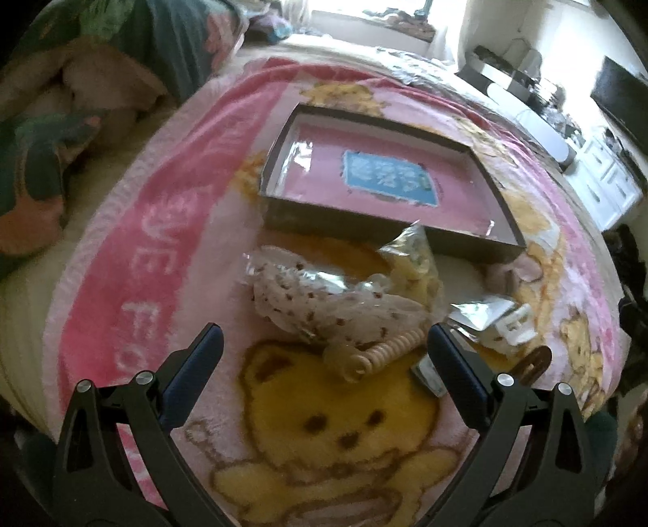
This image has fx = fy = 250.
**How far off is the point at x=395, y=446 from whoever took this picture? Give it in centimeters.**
~13.2cm

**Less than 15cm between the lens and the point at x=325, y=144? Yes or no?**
no

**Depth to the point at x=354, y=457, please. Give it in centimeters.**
~12.5cm

